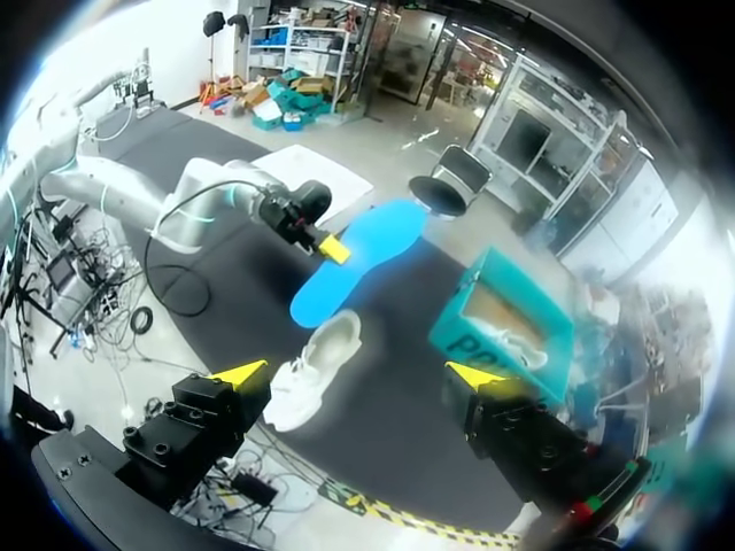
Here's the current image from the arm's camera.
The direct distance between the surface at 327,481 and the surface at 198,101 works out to 5.818 meters.
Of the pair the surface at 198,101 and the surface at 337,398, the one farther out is the surface at 198,101.
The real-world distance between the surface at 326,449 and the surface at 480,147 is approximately 3.031 meters.
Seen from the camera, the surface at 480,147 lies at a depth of 2.275 meters.
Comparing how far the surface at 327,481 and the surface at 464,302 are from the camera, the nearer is the surface at 464,302.
